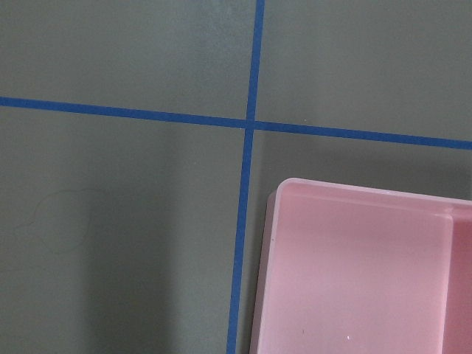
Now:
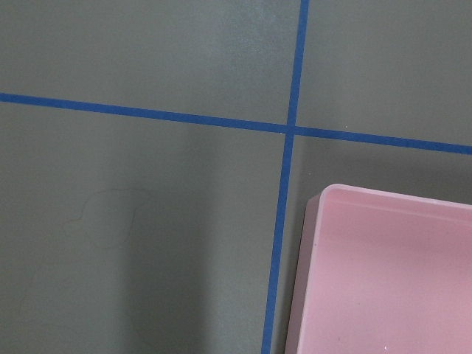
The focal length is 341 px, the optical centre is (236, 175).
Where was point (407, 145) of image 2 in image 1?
[364, 137]
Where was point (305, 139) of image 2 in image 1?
[265, 133]
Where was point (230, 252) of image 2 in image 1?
[192, 250]
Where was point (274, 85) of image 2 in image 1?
[232, 79]
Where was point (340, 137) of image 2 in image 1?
[299, 131]
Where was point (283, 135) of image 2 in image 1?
[243, 130]
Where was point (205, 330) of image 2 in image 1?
[169, 330]
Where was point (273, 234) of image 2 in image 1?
[236, 231]
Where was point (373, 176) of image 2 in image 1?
[332, 169]
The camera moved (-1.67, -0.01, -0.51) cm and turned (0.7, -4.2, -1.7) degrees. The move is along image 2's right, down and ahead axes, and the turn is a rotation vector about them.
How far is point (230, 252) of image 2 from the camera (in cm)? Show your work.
Match in image 1: (192, 250)
Lens distortion: small
Corrected for the turn = (192, 250) rotated by (-0.7, 4.2, 1.7) degrees = (215, 253)
Shift in x = 215 - 230 = -15 px
Pixels from centre = 215 - 236 = -21 px
Depth = (focal length · move right - pixels from centre · move ahead) / shift = (341 · (-1.67) - (-21) · (-0.51)) / (-15) = (-569.47 - 10.71) / (-15) = -580.18 / (-15) = 38.7 cm
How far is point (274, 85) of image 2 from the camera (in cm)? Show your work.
Match in image 1: (232, 79)
Lens distortion: small
Corrected for the turn = (232, 79) rotated by (-0.7, 4.2, 1.7) degrees = (260, 84)
Shift in x = 260 - 274 = -14 px
Pixels from centre = 260 - 236 = 24 px
Depth = (focal length · move right - pixels from centre · move ahead) / shift = (341 · (-1.67) - 24 · (-0.51)) / (-14) = (-569.47 - (-12.24)) / (-14) = -557.23 / (-14) = 39.8 cm
